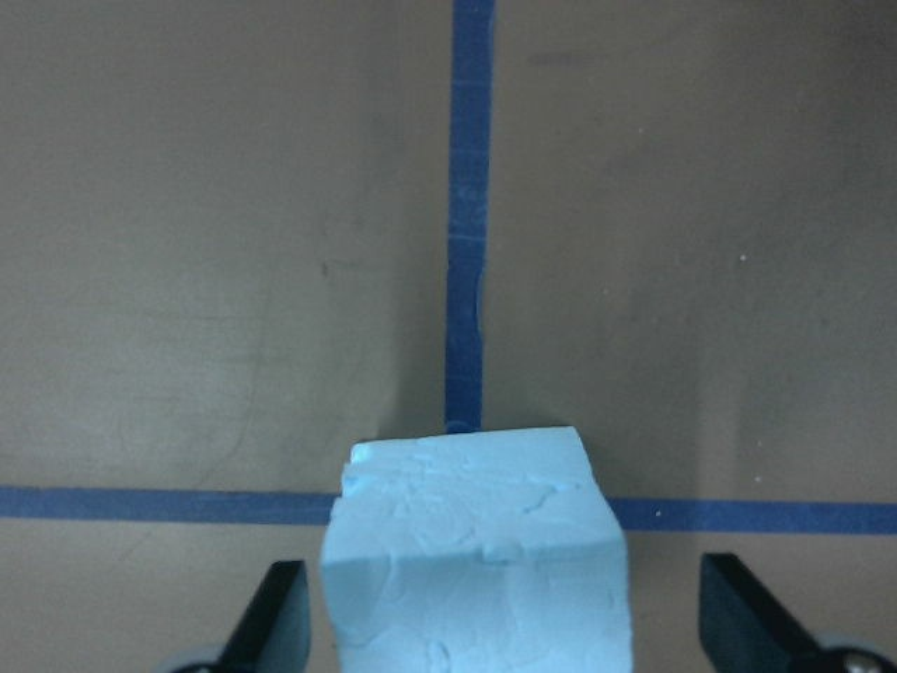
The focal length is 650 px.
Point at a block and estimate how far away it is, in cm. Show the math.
Pixel: (474, 550)
Endpoints: (323, 550), (625, 550)
Apparent size = 625 − 323 = 302 px
Actual size ≈ 5.8 cm
Distance = focal length × actual size / apparent size = 650 × 5.8 / 302 = 12.5 cm
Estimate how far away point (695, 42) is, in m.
0.16
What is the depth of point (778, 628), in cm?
11.3
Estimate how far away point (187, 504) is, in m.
0.18
